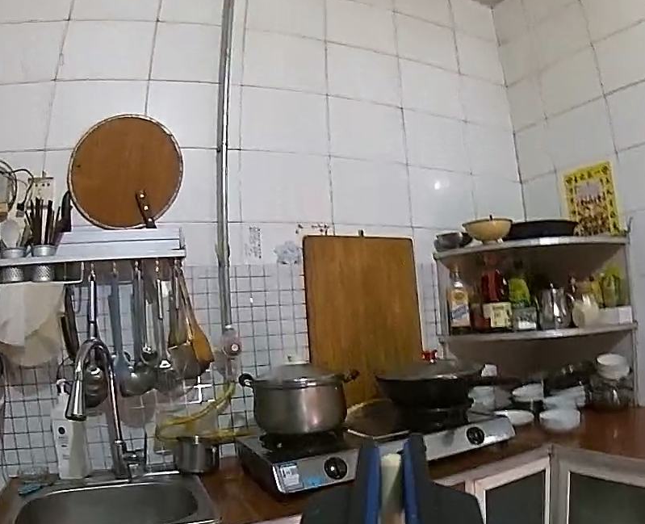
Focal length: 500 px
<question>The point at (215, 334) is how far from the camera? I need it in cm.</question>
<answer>150.2 cm.</answer>
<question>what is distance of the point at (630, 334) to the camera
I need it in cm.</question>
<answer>157.8 cm.</answer>
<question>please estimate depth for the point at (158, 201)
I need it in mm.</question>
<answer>1488 mm.</answer>
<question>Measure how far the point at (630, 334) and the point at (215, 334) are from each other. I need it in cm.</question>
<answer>147.4 cm.</answer>
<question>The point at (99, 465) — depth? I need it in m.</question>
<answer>1.292 m.</answer>
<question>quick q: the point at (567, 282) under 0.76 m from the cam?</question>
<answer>No.</answer>
